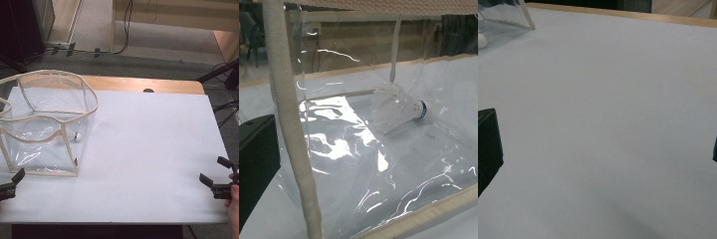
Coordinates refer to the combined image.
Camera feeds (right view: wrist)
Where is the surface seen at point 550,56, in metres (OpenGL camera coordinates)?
(-0.079, 0.106, -0.359)

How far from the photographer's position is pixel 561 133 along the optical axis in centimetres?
22.1

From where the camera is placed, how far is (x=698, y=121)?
0.210 metres

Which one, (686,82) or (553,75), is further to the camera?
(553,75)

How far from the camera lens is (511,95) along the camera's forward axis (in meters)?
0.284

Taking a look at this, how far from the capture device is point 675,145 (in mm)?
192

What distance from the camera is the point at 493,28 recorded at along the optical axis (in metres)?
0.509

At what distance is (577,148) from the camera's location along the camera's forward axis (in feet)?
0.667

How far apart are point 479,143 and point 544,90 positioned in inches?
8.58

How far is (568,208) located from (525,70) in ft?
0.788

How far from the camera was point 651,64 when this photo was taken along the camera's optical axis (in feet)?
0.996

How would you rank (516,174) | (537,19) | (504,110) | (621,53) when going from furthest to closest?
(537,19), (621,53), (504,110), (516,174)

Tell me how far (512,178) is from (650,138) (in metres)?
0.128

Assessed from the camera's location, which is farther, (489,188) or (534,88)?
(534,88)

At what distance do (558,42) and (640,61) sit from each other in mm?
171

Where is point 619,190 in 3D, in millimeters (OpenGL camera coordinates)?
(17, -55, -166)

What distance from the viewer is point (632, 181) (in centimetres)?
17.1
